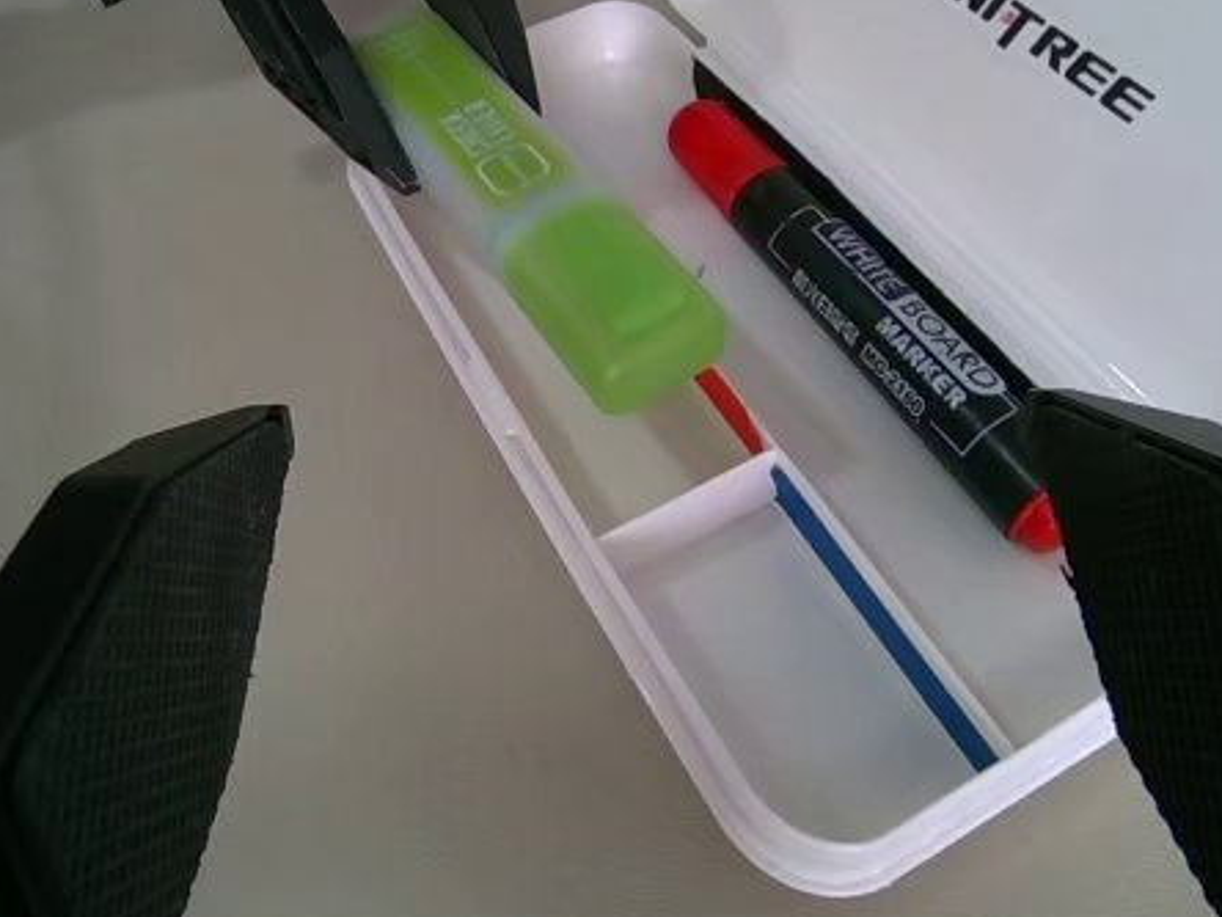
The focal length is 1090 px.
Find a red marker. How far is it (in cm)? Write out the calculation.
Position in the image: (912, 342)
Edge pixels: (845, 351), (915, 289)
Size in the image = √((915 - 845)² + (351 - 289)²) = 94 px
Physical size ≈ 1.8 cm
Depth = focal length × physical size / size in the image = 1090 × 1.8 / 94 = 20.9 cm
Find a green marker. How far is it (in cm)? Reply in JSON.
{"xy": [626, 315], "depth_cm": 20.4}
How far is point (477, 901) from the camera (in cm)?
16.8
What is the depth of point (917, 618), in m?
0.19
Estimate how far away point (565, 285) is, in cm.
21.0
